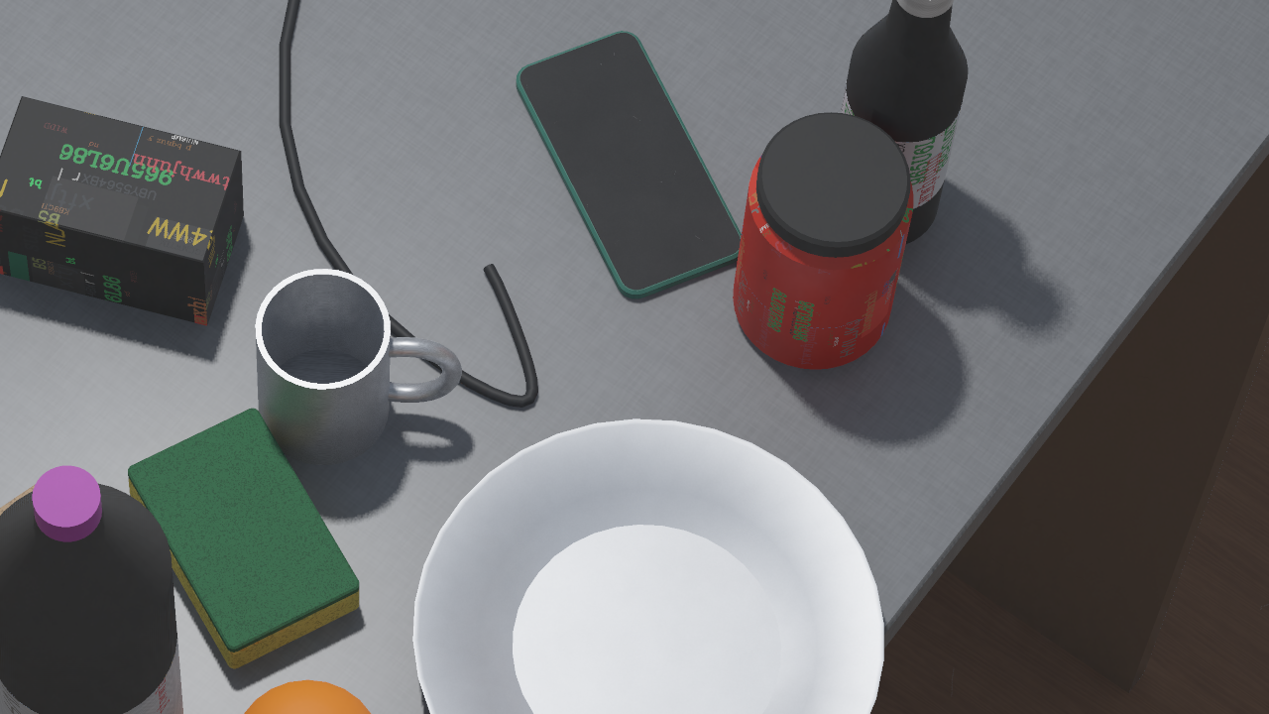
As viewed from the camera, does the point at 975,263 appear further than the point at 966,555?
No

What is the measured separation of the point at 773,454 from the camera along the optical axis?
254.5 centimetres

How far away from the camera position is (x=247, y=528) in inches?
97.64

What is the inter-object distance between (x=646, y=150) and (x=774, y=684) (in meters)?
0.31

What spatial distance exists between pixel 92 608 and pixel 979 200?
623 millimetres

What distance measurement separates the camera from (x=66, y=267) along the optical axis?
2.54 metres

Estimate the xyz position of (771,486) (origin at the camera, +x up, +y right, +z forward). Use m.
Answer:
(-0.066, 0.070, 2.516)

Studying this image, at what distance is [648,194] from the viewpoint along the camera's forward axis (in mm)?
2600

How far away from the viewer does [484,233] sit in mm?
2594

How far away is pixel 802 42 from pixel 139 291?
1.276 ft

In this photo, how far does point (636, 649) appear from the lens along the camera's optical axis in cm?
248.8

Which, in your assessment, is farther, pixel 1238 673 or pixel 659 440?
pixel 1238 673

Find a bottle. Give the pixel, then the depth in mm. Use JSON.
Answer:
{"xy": [85, 603], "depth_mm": 2206}

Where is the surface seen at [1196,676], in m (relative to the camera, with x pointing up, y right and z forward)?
(-0.228, 0.400, 3.509)

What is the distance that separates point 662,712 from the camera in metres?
2.47

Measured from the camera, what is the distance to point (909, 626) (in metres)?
3.52

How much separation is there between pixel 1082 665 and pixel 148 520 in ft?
4.54

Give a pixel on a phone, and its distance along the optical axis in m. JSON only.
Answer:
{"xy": [630, 165], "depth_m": 2.607}
